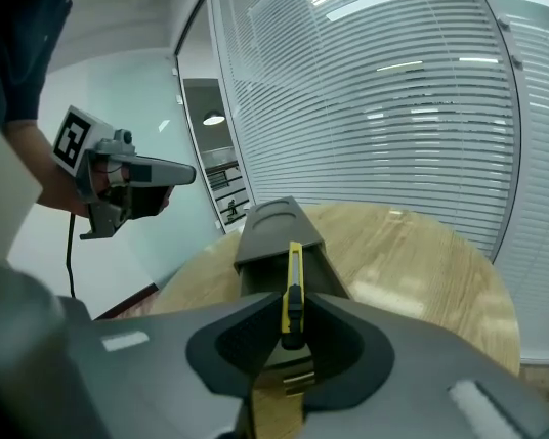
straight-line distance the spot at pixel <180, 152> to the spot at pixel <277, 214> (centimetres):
166.5
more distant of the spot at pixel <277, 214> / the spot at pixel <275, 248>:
spot at pixel <277, 214>
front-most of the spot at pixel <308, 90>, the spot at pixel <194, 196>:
spot at pixel <308, 90>
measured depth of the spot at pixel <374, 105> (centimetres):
31.5
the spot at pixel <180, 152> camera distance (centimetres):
145.5
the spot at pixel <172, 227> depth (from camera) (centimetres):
152.4
